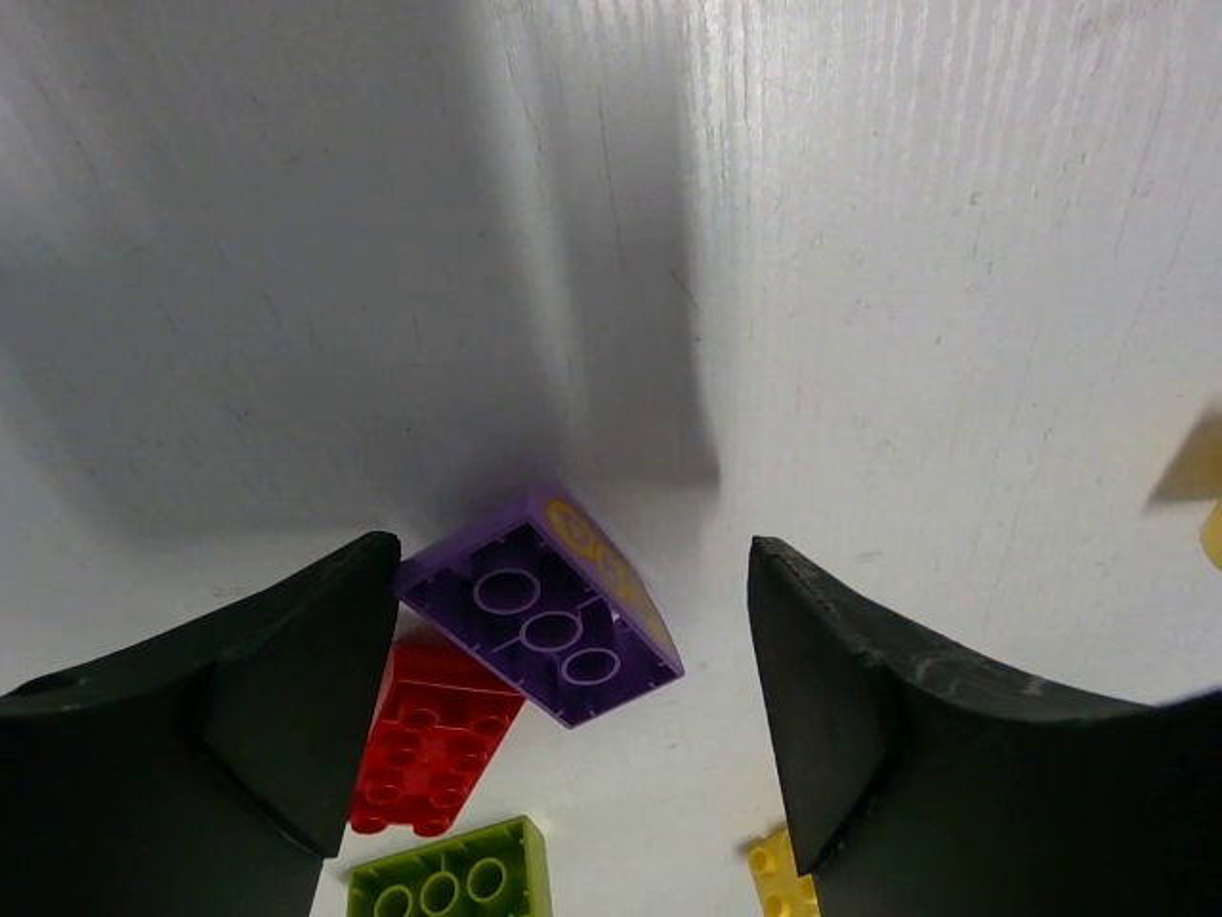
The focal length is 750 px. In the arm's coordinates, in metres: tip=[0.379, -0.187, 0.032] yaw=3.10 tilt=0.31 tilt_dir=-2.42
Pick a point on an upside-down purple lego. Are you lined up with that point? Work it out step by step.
Upside-down purple lego: pixel (545, 621)
Going straight down, the gripper lands at: (569, 549)
Gap right in the picture ≈ -0.006 m
Gap up in the picture ≈ -0.017 m
Picture right, in the arm's axes = (cos(yaw), sin(yaw)) = (cos(3.10), sin(3.10)) = (-0.999, 0.042)
Picture up, in the arm's axes = (-sin(yaw), cos(yaw)) = (-0.042, -0.999)
Move = gap right * picture right + gap up * picture up = -0.006 * (-0.999, 0.042) + (-0.017) * (-0.042, -0.999) = (0.007, 0.017) m
Target = tip + move = (0.379, -0.187) + (0.007, 0.017) = (0.386, -0.170) m
Length of the move = sqrt(0.007^2 + 0.017^2) = 0.018 m
Lined up (within 0.02 m)? 0.018 < 0.02, so yes
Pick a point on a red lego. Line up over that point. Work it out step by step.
Red lego: pixel (430, 736)
Going straight down, the gripper lands at: (569, 549)
Gap right in the picture ≈ -0.036 m
Gap up in the picture ≈ -0.056 m
Picture right, in the arm's axes = (cos(yaw), sin(yaw)) = (cos(3.10), sin(3.10)) = (-0.999, 0.042)
Picture up, in the arm's axes = (-sin(yaw), cos(yaw)) = (-0.042, -0.999)
Move = gap right * picture right + gap up * picture up = -0.036 * (-0.999, 0.042) + (-0.056) * (-0.042, -0.999) = (0.038, 0.054) m
Target = tip + move = (0.379, -0.187) + (0.038, 0.054) = (0.417, -0.133) m
Length of the move = sqrt(0.038^2 + 0.054^2) = 0.066 m
Lined up already (within 0.02 m)? 0.066 >= 0.02, so no
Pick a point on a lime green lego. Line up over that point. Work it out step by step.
Lime green lego: pixel (449, 883)
Going straight down, the gripper lands at: (569, 549)
Gap right in the picture ≈ -0.043 m
Gap up in the picture ≈ -0.152 m
Picture right, in the arm's axes = (cos(yaw), sin(yaw)) = (cos(3.10), sin(3.10)) = (-0.999, 0.042)
Picture up, in the arm's axes = (-sin(yaw), cos(yaw)) = (-0.042, -0.999)
Move = gap right * picture right + gap up * picture up = -0.043 * (-0.999, 0.042) + (-0.152) * (-0.042, -0.999) = (0.049, 0.150) m
Target = tip + move = (0.379, -0.187) + (0.049, 0.150) = (0.428, -0.037) m
Length of the move = sqrt(0.049^2 + 0.150^2) = 0.158 m
Lined up already (within 0.02 m)? 0.158 >= 0.02, so no
